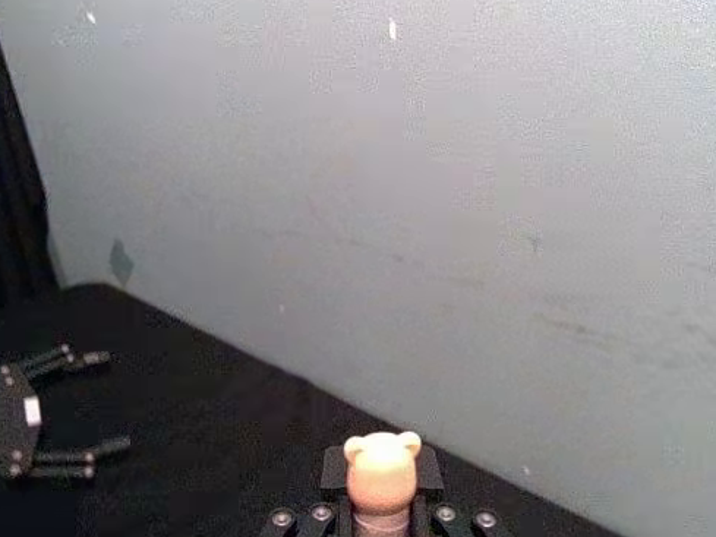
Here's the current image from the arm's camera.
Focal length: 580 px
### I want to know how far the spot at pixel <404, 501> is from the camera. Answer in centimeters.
Close to 13.7cm.

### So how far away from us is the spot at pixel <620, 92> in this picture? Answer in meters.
0.353m or so.

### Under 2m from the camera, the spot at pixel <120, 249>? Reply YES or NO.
YES

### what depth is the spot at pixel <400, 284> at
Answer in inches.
20.1in or so.

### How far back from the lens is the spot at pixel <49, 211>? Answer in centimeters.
Depth: 93.4cm.

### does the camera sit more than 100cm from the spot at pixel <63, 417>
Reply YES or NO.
NO

